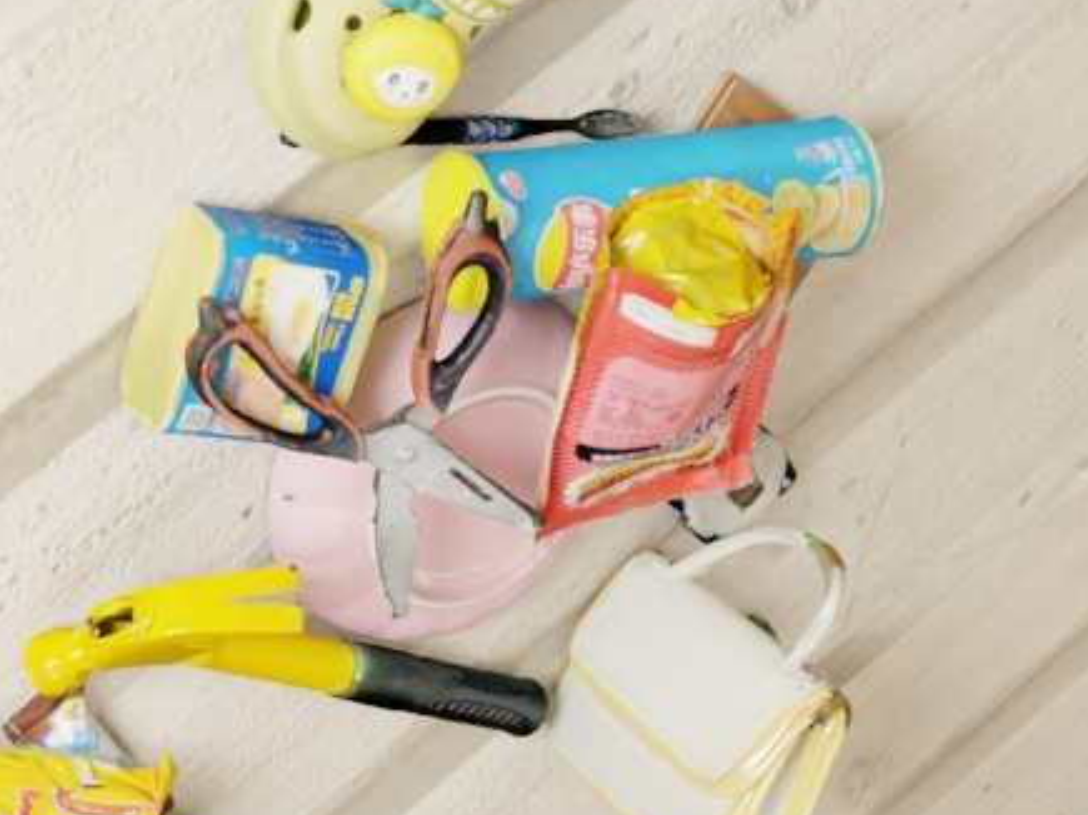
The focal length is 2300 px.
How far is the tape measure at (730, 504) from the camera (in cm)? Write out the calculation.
Edges: (686, 533), (787, 450)
Actual span across the view ≈ 6.9 cm
Span in the image = sqrt((787 - 686)^2 + (533 - 450)^2) = 131 px
Depth = focal length * actual span / span in the image = 2300 * 6.9 / 131 = 121.1 cm
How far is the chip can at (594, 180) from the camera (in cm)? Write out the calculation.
Edges: (419, 233), (884, 189)
Actual span across the view ≈ 21.4 cm
Span in the image = sqrt((884 - 419)^2 + (233 - 189)^2) = 467 px
Depth = focal length * actual span / span in the image = 2300 * 21.4 / 467 = 105.4 cm
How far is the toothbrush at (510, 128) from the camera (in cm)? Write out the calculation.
Edges: (412, 131), (644, 124)
Actual span across the view ≈ 10.4 cm
Span in the image = sqrt((644 - 412)^2 + (131 - 124)^2) = 232 px
Depth = focal length * actual span / span in the image = 2300 * 10.4 / 232 = 103.1 cm
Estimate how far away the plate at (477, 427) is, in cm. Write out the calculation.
Edges: (414, 305), (414, 641)
Actual span across the view ≈ 16.2 cm
Span in the image = 641 - 305 = 336 px
Depth = focal length * actual span / span in the image = 2300 * 16.2 / 336 = 110.9 cm
